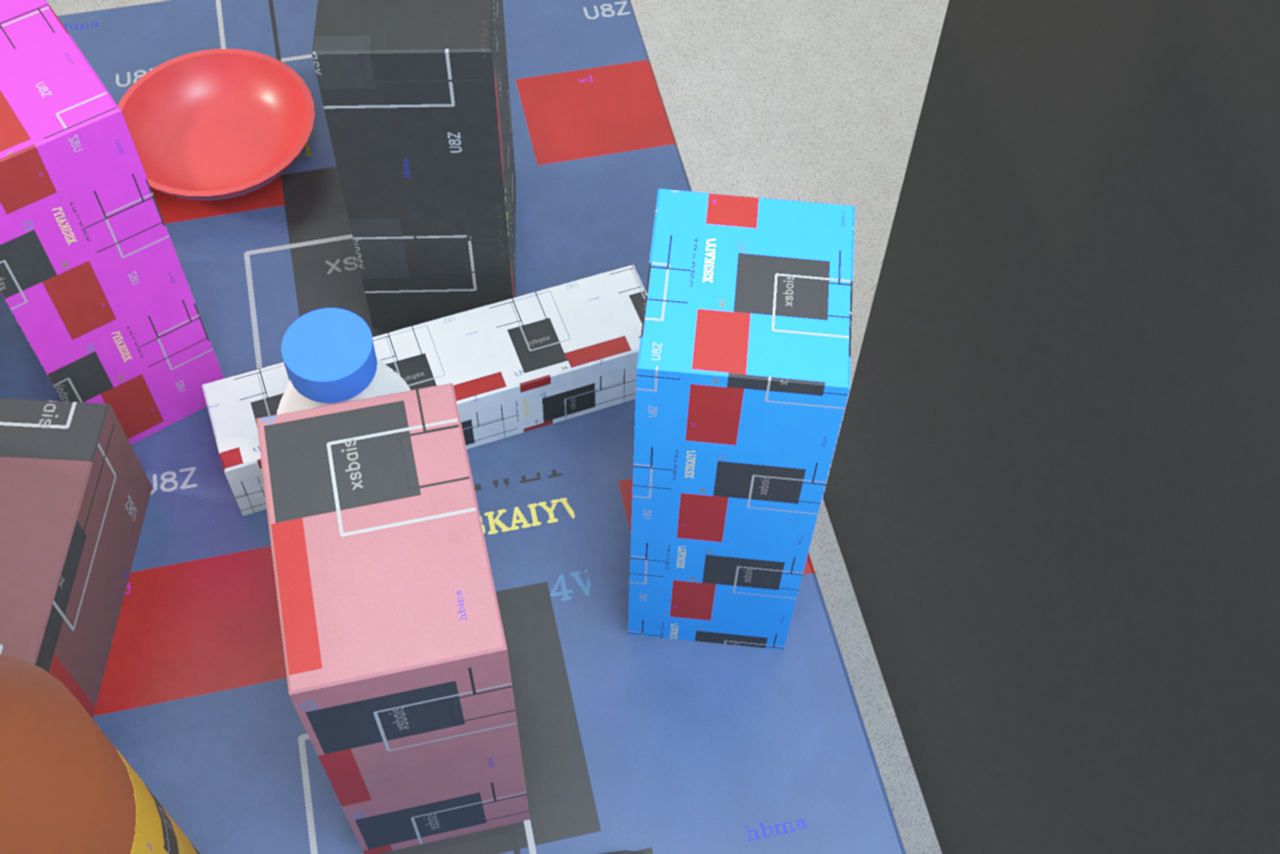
From the camera, how far is the bowl at pixel (217, 122)? No need to be exact. Don't use digits.
Seven hundred thirty-two millimetres.
Depth to the box at pixel (736, 411), please. No need to be exact. Don't use digits.
Four hundred forty-nine millimetres.
Tell me which of the surface at (49, 596) and the surface at (601, 281) sits nearer to the lens.
The surface at (49, 596).
What's the depth to the surface at (682, 91)? No need to be exact. Don't use digits.
One thousand seven hundred fifty-five millimetres.
What's the camera's distance to the surface at (60, 475)? No need to be exact. Don't use digits.
Five hundred fifty-three millimetres.
Where along the depth axis is the surface at (367, 478), counting from the camera? No need to be exact. Don't use digits.
Four hundred forty-nine millimetres.
Measure the bowl at pixel (217, 122) to the surface at (49, 596), straight line. No need to be exact. Don't use digits.
Two hundred ninety-three millimetres.
